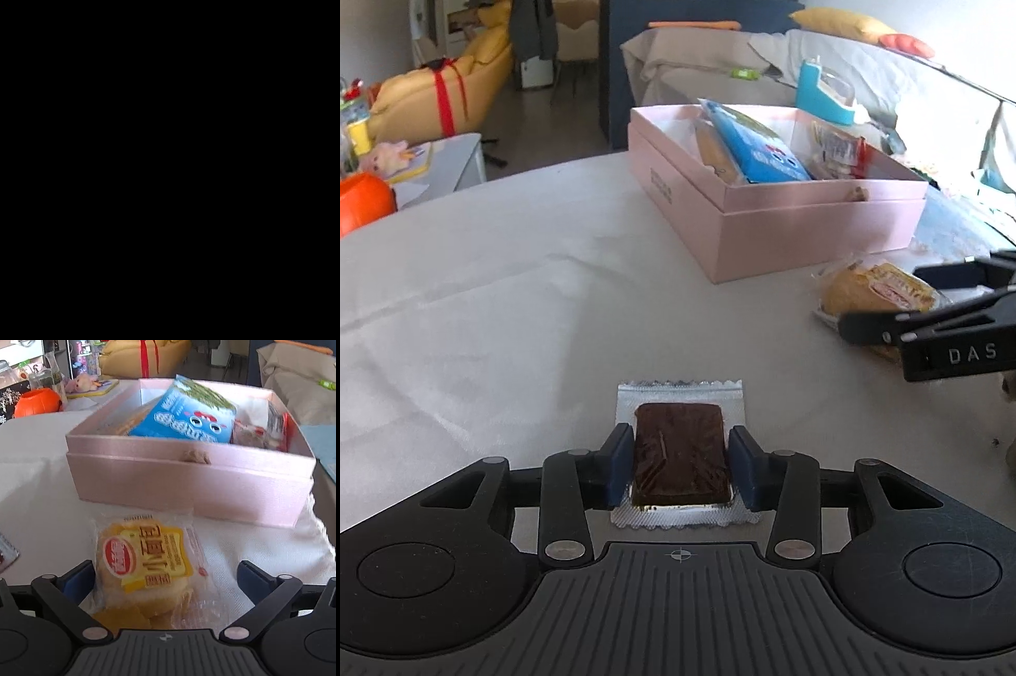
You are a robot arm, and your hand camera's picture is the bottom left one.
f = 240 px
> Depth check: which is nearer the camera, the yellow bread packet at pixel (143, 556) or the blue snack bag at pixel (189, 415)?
yellow bread packet
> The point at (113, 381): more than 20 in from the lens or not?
yes
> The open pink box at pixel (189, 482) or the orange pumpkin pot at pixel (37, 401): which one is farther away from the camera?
orange pumpkin pot
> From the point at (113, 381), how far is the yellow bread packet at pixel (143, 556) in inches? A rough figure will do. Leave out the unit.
43
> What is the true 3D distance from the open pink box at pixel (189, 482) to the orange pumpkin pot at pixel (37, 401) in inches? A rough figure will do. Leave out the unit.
23
